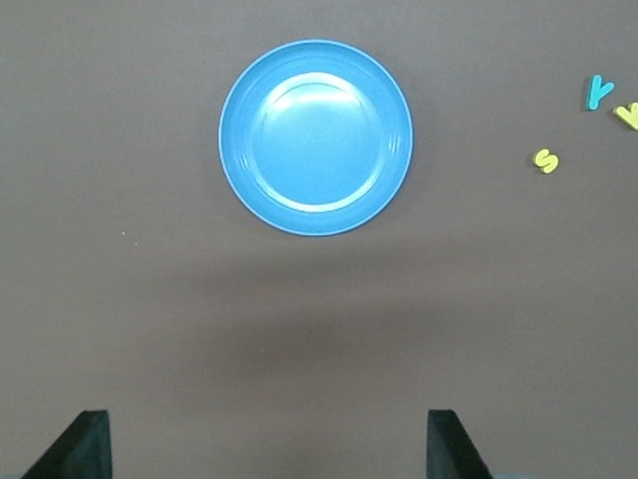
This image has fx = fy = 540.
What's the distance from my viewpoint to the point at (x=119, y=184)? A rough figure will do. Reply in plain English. 576 millimeters or so.
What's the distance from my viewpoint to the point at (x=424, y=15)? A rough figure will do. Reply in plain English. 542 millimeters or so.
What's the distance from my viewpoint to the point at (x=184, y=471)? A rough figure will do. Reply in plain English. 643 millimeters or so.
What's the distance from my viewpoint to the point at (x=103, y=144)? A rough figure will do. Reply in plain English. 568 millimeters or so.
